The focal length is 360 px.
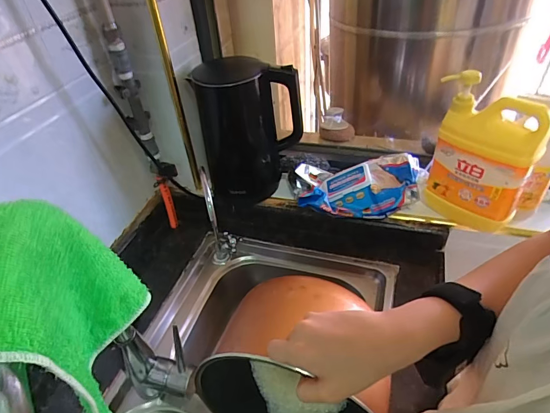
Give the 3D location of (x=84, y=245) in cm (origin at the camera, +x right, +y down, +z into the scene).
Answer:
(-15.2, 3.1, 28.8)

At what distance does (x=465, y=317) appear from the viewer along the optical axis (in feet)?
1.02

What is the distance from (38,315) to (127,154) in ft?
1.88

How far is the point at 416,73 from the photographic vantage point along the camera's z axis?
3.082 feet

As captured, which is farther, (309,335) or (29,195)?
(29,195)

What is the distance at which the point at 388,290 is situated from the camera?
2.145ft

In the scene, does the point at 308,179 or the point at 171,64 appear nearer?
the point at 171,64

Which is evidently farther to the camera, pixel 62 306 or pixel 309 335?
pixel 309 335

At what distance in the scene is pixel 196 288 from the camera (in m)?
0.70

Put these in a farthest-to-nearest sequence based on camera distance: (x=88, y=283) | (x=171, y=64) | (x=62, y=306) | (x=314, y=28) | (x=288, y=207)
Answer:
(x=314, y=28) → (x=288, y=207) → (x=171, y=64) → (x=88, y=283) → (x=62, y=306)

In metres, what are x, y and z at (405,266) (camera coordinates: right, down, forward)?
(0.248, 0.114, 0.692)

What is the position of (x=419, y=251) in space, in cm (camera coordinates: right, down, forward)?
(27.9, 8.7, 71.0)

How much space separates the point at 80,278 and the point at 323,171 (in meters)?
0.58

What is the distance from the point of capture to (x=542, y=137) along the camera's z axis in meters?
0.53

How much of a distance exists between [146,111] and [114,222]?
0.22m

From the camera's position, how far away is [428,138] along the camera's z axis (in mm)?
827

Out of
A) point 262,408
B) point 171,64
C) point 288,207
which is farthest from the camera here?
point 288,207

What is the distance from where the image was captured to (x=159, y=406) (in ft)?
1.75

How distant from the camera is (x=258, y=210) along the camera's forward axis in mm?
776

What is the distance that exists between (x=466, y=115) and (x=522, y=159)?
107 millimetres

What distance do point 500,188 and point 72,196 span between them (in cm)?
70.0

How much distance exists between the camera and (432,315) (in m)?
0.31
